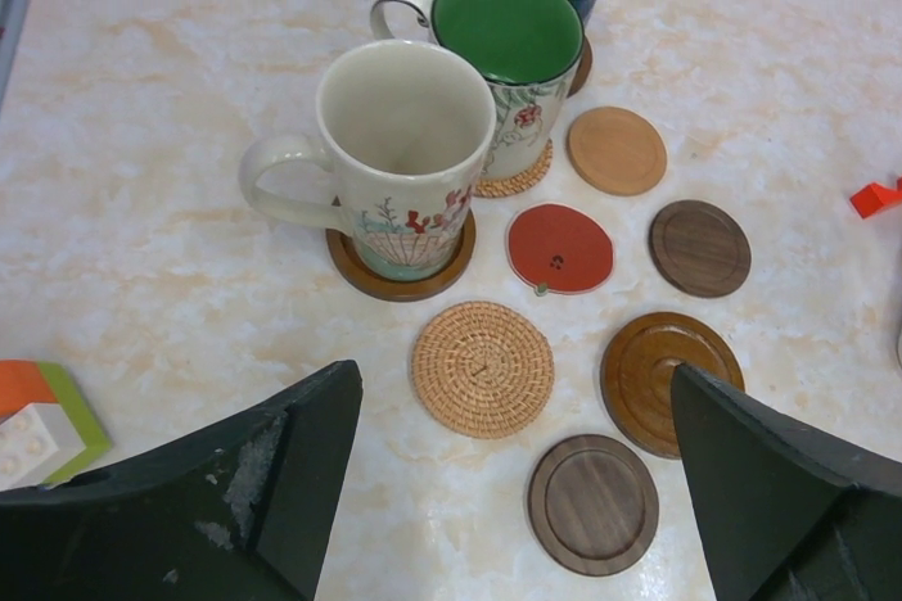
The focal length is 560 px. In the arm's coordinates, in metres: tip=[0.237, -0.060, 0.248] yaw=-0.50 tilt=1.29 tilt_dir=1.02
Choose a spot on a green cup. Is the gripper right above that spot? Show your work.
Green cup: pixel (508, 37)
Going straight down, the gripper lands at: (448, 481)
Offset right in the image: about 0.021 m
Offset up in the image: about 0.286 m
Image right, in the arm's axes = (cos(yaw), sin(yaw)) = (cos(-0.50), sin(-0.50)) = (0.878, -0.479)
Image up, in the arm's axes = (-sin(yaw), cos(yaw)) = (0.479, 0.878)
Move = offset right * image right + offset up * image up = 0.021 * (0.878, -0.479) + 0.286 * (0.479, 0.878) = (0.155, 0.241) m
Goal = tip + move = (0.237, -0.060) + (0.155, 0.241) = (0.392, 0.181) m
Distance to move = sqrt(0.155^2 + 0.241^2) = 0.287 m
Lined up (within 0.02 m)? 0.287 >= 0.02, so no
